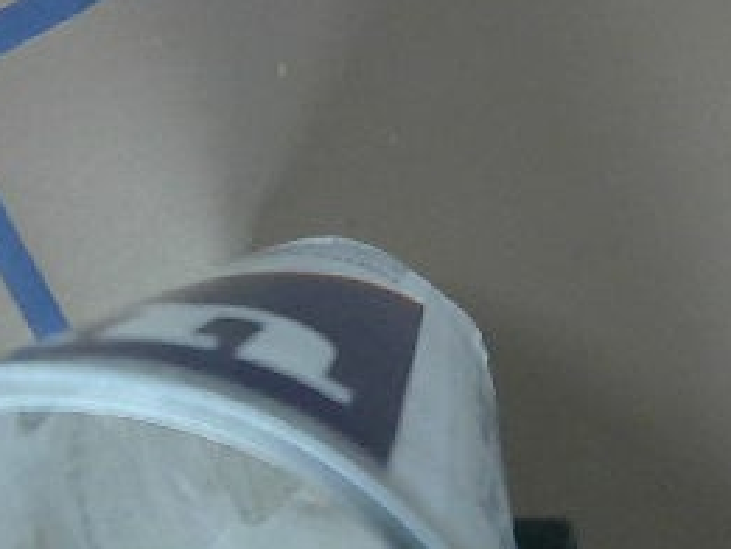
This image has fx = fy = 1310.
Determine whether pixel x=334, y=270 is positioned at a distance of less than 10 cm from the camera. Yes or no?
no
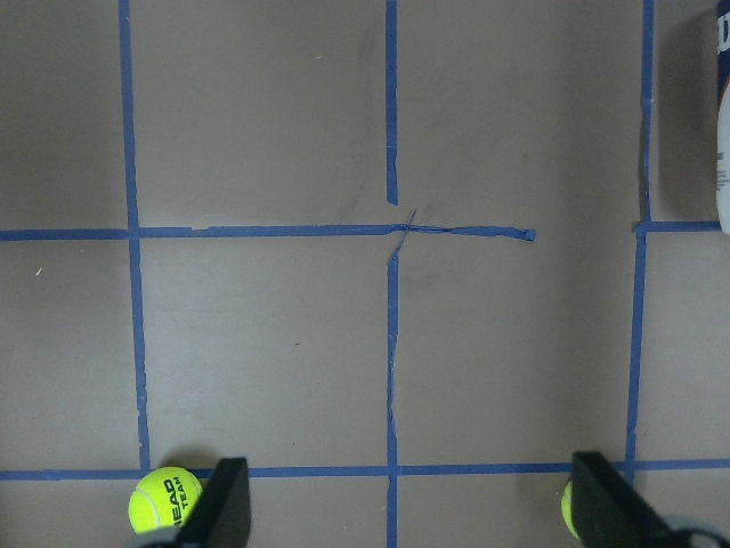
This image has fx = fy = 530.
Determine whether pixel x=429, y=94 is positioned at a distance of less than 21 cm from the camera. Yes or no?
no
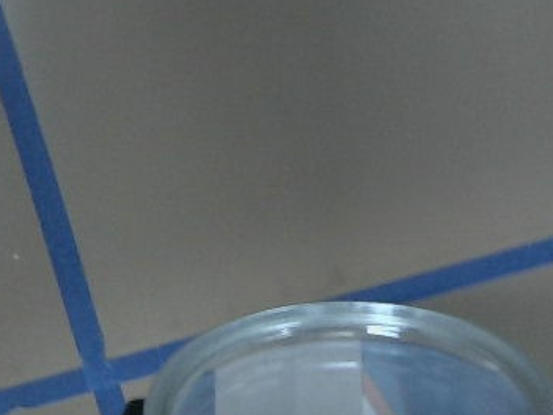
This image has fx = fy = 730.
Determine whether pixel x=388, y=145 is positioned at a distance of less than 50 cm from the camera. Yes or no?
yes
